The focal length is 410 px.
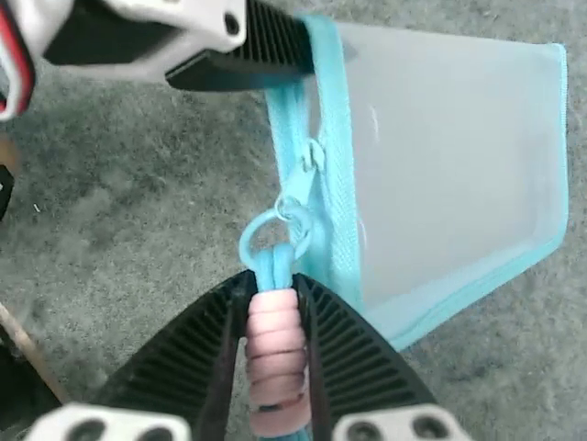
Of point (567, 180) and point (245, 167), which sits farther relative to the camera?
point (567, 180)

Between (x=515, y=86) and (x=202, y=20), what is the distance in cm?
23.2

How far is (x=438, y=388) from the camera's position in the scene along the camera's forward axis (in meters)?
0.270

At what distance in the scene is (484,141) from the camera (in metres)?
0.268

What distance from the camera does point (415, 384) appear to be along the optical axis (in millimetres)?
87

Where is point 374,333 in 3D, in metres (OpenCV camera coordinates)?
(0.018, 0.028, 0.103)

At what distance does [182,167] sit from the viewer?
23.9 cm

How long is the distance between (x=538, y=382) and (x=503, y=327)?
48mm

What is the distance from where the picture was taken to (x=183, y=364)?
91mm

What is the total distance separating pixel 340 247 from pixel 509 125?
18.9cm

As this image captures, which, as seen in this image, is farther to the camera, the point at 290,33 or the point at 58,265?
the point at 58,265

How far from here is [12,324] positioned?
230mm

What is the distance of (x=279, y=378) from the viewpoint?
0.121m

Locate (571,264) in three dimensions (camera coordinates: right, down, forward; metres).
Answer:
(0.182, 0.029, 0.281)

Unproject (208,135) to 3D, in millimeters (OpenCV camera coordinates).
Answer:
(-55, -50, 240)

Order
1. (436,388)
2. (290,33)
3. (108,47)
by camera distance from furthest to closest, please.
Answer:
(436,388) → (290,33) → (108,47)

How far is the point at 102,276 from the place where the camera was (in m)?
0.235

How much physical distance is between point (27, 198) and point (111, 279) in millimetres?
62

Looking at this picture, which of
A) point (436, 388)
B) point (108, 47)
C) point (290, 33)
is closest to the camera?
point (108, 47)

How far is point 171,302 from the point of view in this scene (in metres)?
0.242

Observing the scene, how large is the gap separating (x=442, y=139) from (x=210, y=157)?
13.9 centimetres

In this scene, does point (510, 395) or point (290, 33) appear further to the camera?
point (510, 395)

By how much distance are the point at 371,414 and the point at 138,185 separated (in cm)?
19.8
